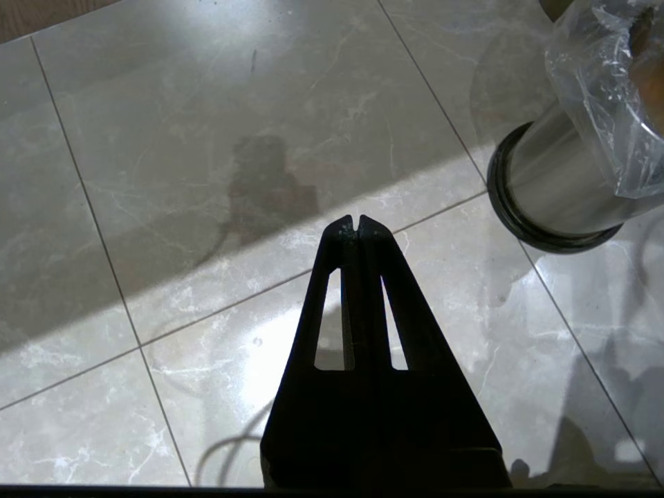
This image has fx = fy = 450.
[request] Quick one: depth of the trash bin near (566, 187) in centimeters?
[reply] 61.0
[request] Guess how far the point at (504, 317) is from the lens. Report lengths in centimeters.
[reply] 70.1
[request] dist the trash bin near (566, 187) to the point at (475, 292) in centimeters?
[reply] 20.1
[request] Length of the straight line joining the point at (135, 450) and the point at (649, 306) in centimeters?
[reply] 80.3
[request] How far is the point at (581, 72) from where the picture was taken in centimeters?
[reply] 48.2
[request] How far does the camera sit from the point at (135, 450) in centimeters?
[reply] 62.2
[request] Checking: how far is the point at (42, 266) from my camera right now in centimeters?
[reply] 68.4
